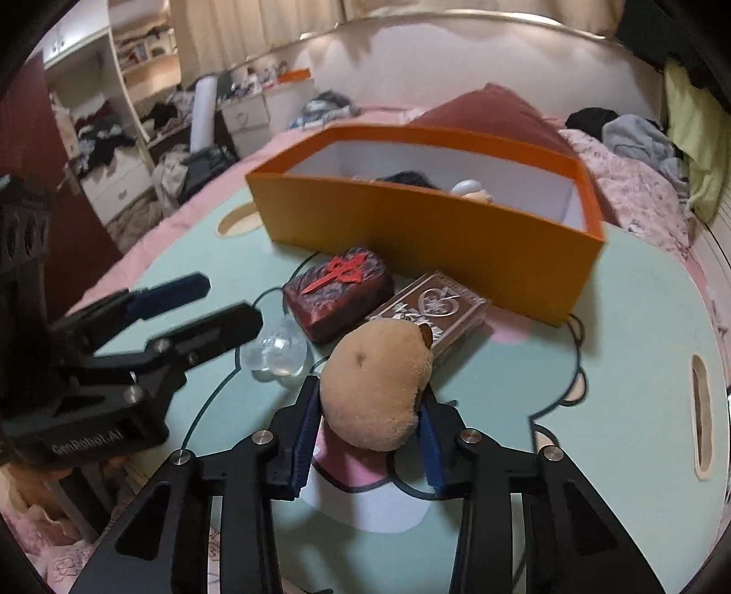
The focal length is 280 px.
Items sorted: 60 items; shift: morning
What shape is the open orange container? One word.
Rectangular
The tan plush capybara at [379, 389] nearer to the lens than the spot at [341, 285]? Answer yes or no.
yes
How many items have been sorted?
60 items have been sorted.
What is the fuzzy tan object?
A plush toy
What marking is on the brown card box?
A white heart design
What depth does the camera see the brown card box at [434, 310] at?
13.9 centimeters
